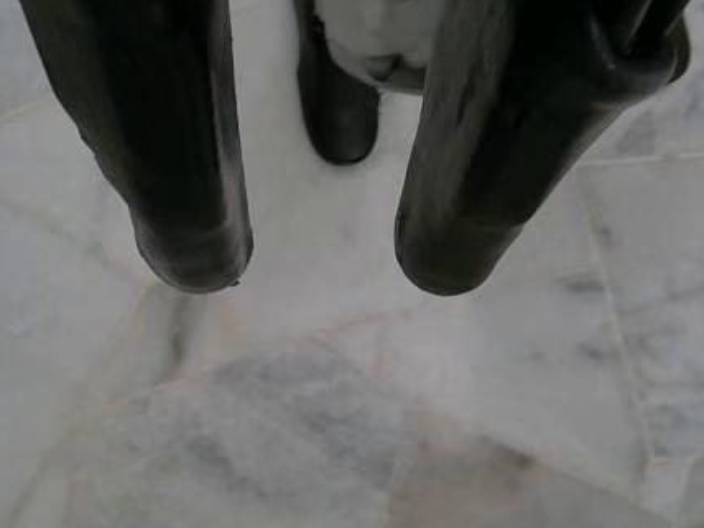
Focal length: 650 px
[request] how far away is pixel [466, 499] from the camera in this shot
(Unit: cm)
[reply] around 65.3 cm
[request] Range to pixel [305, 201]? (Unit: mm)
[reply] around 618 mm
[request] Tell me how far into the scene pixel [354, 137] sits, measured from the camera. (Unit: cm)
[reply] around 60.5 cm
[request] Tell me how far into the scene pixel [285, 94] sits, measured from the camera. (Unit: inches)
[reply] around 24.0 in
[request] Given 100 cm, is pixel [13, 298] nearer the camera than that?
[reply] yes
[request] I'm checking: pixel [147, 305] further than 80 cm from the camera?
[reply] no
